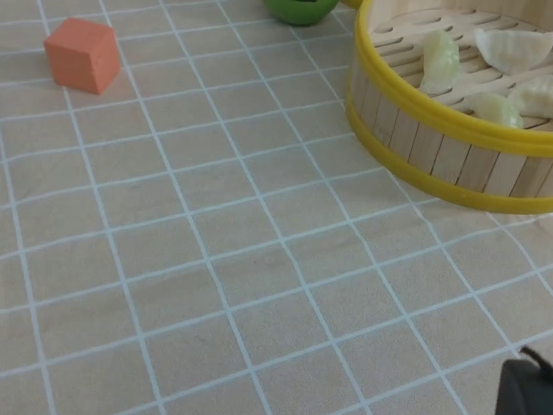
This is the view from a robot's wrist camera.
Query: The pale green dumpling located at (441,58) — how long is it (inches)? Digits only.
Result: 1.8
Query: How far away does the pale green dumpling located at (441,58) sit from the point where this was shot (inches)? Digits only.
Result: 17.3
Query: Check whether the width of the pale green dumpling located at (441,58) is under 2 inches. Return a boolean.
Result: True
